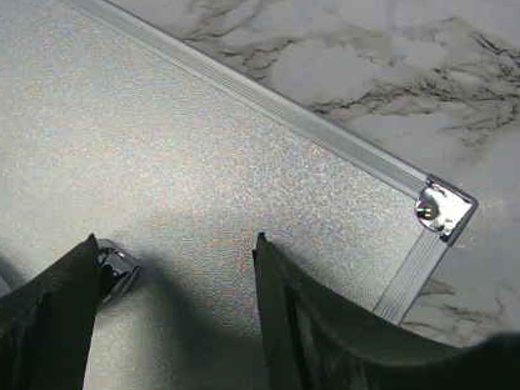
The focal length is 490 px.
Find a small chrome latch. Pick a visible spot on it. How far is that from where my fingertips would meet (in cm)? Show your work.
Where the fingertips would meet: pixel (175, 255), depth ≈ 14.9 cm
Small chrome latch: pixel (444, 206), depth ≈ 13.3 cm
Forward = object depth - fingertip depth = 13.3 - 14.9 = -1.6 cm
Right of the fingertips ≈ 7.4 cm
Down from the fingertips ≈ -1.5 cm
Distance = sqrt(forward^2 + right^2 + down^2) = sqrt((-1.6)^2 + 7.4^2 + (-1.5)^2) = 7.7 cm
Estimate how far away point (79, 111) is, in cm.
17.1
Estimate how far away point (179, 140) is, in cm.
16.0
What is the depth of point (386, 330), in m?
0.082
